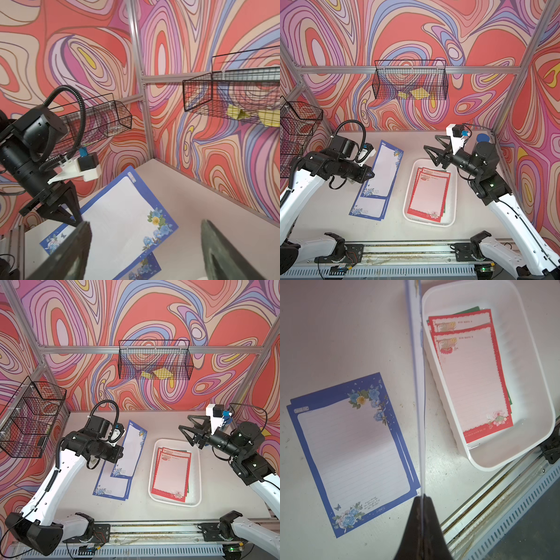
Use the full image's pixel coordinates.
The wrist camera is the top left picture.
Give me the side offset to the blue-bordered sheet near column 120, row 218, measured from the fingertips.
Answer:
0.060 metres left.
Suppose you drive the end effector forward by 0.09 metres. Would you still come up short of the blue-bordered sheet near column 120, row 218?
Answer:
Yes.
